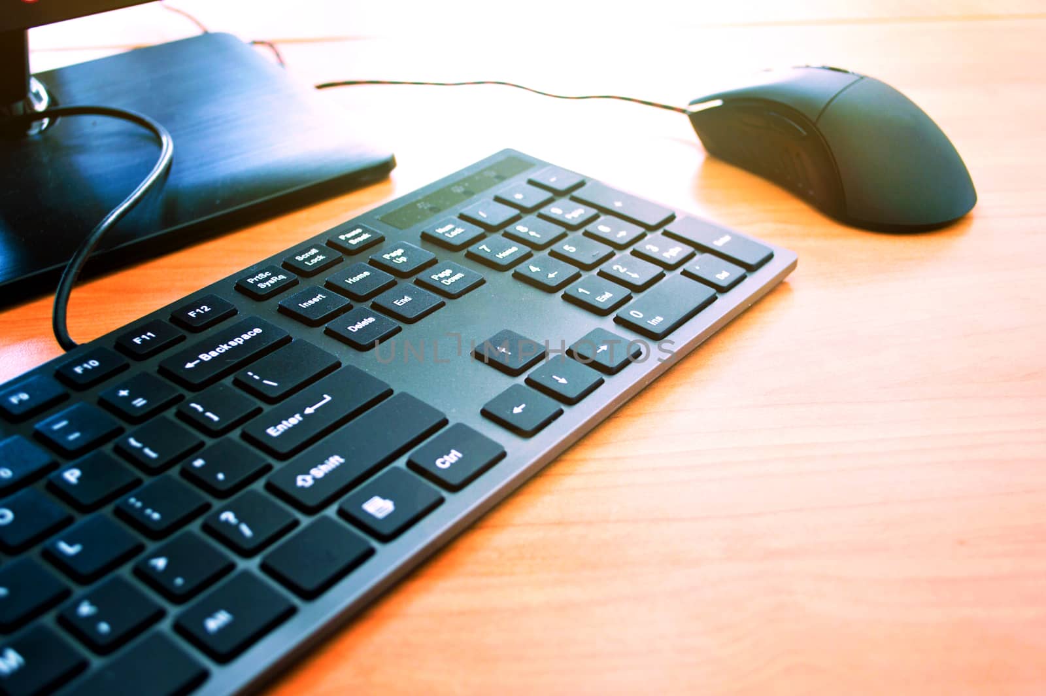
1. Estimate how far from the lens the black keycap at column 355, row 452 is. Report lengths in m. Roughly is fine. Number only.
0.31
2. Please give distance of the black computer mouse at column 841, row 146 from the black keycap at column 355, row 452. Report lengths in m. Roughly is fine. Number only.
0.21
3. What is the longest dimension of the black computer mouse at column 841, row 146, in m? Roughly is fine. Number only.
0.10
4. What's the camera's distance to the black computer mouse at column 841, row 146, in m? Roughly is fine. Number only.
0.43
